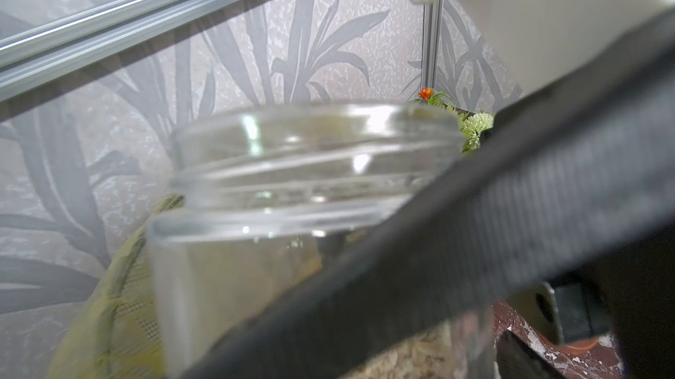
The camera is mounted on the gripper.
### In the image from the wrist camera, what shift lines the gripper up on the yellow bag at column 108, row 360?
6.3 inches to the left; 2.7 inches down.

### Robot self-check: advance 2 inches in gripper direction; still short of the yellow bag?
No.

